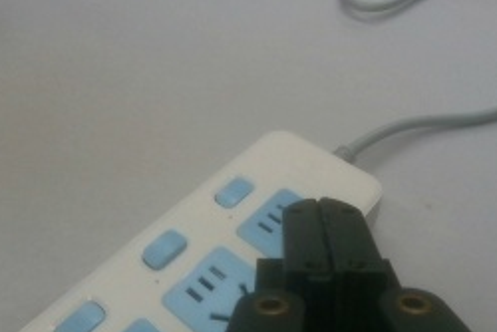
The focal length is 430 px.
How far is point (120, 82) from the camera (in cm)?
30.2
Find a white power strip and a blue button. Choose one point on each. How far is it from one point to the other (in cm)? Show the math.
White power strip: at (148, 309), depth ≈ 16.5 cm
Blue button: at (167, 247), depth ≈ 18.0 cm
Offset in the image plane ≈ 2.2 cm
Depth offset = 18.0 - 16.5 = 1.5 cm
Straight-line distance = sqrt(offset in the image plane^2 + depth offset^2) = sqrt(2.2^2 + 1.5^2) = 2.7 cm
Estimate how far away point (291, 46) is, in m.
0.332
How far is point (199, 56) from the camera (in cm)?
32.2
